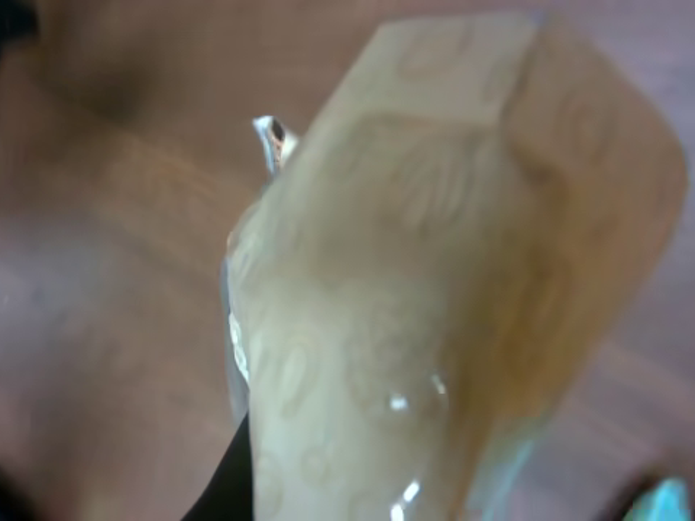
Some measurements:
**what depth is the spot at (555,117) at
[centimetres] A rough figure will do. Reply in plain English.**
The spot at (555,117) has a depth from the camera of 22 cm.

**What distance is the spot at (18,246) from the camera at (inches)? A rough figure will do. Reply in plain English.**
Seen from the camera, the spot at (18,246) lies at a depth of 15 in.

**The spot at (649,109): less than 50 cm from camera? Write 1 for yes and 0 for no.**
1

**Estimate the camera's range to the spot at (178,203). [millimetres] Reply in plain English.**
From the viewpoint of this photo, the spot at (178,203) is 313 mm away.

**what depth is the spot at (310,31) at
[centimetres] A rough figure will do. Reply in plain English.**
The camera is separated from the spot at (310,31) by 26 cm.

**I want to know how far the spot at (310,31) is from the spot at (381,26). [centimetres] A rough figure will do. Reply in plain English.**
The spot at (381,26) lies at a distance from the spot at (310,31) of about 4 cm.

